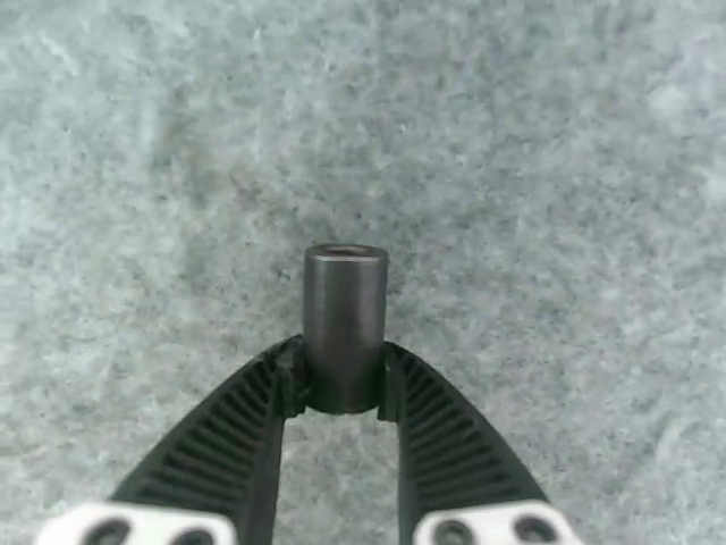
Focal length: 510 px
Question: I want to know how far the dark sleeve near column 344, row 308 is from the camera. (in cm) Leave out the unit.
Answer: 11.1

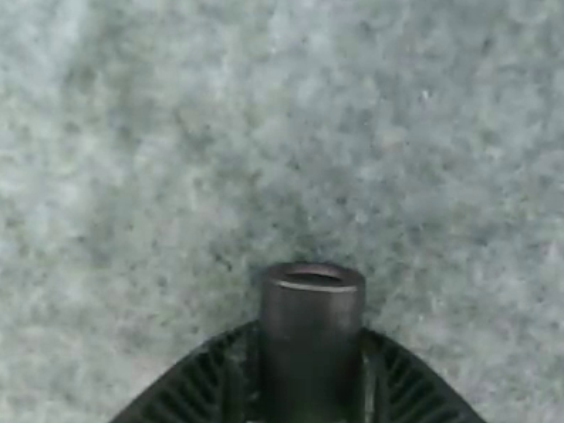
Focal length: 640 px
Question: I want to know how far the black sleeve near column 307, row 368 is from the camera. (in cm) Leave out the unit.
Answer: 10.7

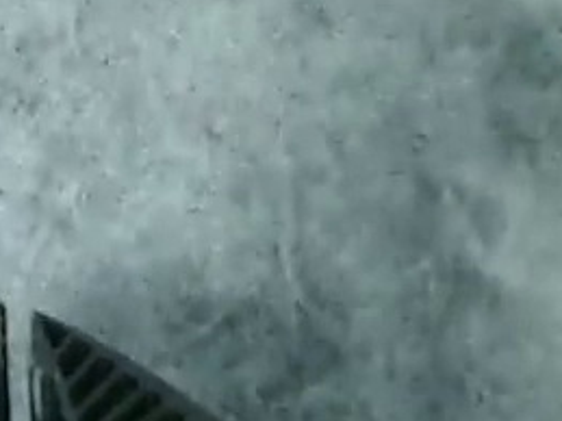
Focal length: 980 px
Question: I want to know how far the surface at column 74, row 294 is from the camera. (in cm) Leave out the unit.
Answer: 15.4

